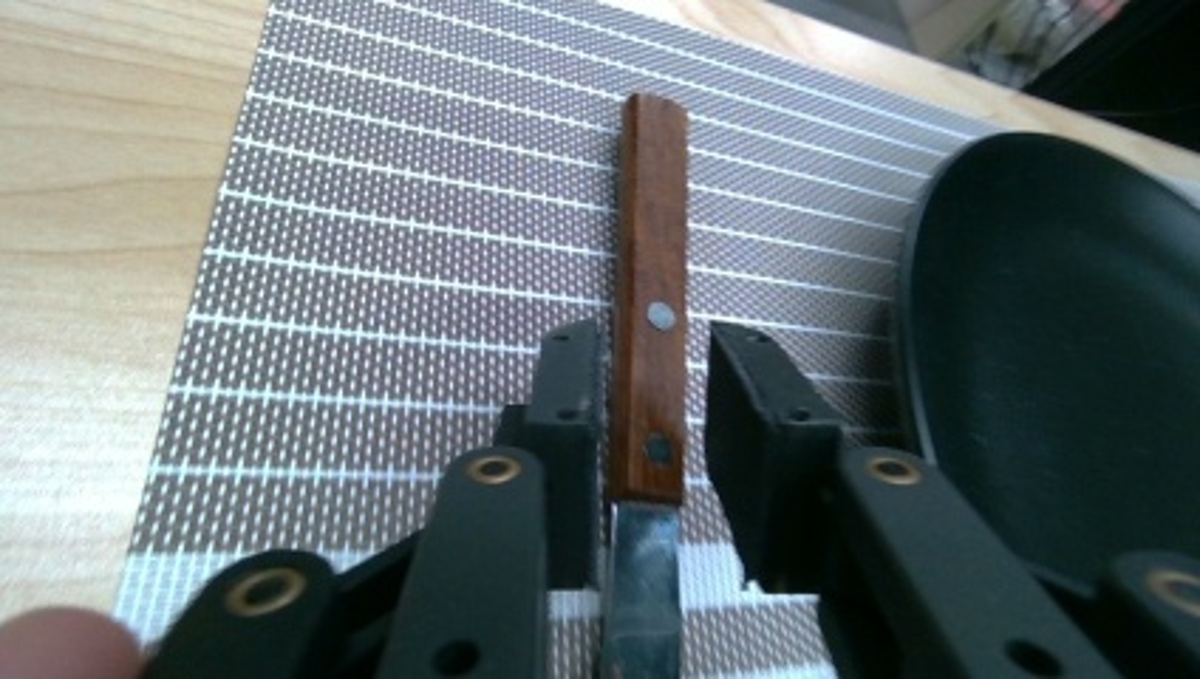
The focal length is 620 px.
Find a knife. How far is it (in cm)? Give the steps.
Location: (646, 434)
Endpoints: (614, 385), (684, 387)
Size in pixels = sqrt((684 - 614)^2 + (387 - 385)^2) = 70 px
True size ≈ 1.2 cm
Depth = focal length * true size / size in pixels = 620 * 1.2 / 70 = 10.6 cm
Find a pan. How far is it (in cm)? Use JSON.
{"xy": [1048, 301], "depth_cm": 19.0}
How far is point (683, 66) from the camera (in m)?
0.181
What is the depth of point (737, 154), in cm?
17.5
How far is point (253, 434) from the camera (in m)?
0.101
